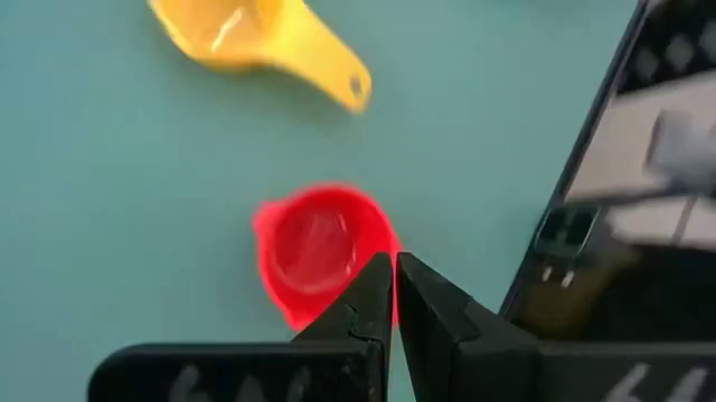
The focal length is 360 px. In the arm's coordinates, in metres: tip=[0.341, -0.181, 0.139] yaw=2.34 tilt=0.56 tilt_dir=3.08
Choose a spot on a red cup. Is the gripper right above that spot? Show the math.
Red cup: at (322, 248)
Going straight down, the gripper lands at: (287, 238)
Error right in the image ≈ 0.024 m
Error up in the image ≈ -0.007 m
Image right, in the arm's axes = (cos(yaw), sin(yaw)) = (cos(2.34), sin(2.34)) = (-0.696, 0.718)
Image up, in the arm's axes = (-sin(yaw), cos(yaw)) = (-0.718, -0.696)
Move = error right × image right + error up × image up = 0.024 × (-0.696, 0.718) + (-0.007) × (-0.718, -0.696) = (-0.012, 0.022) m
New position = tip + move = (0.341, -0.181) + (-0.012, 0.022) = (0.329, -0.159) m
Length of the move = √((-0.012)² + 0.022²) = 0.025 m
Lined up (within 0.02 m)? 0.025 ≥ 0.02, so no
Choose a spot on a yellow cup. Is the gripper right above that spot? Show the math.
Yellow cup: at (258, 39)
Going straight down, the gripper lands at: (287, 238)
Error right in the image ≈ -0.023 m
Error up in the image ≈ 0.114 m
Image right, in the arm's axes = (cos(yaw), sin(yaw)) = (cos(2.34), sin(2.34)) = (-0.696, 0.718)
Image up, in the arm's axes = (-sin(yaw), cos(yaw)) = (-0.718, -0.696)
Move = error right × image right + error up × image up = -0.023 × (-0.696, 0.718) + 0.114 × (-0.718, -0.696) = (-0.066, -0.096) m
New position = tip + move = (0.341, -0.181) + (-0.066, -0.096) = (0.275, -0.277) m
Length of the move = √((-0.066)² + (-0.096)²) = 0.116 m
Lined up (within 0.02 m)? 0.116 ≥ 0.02, so no
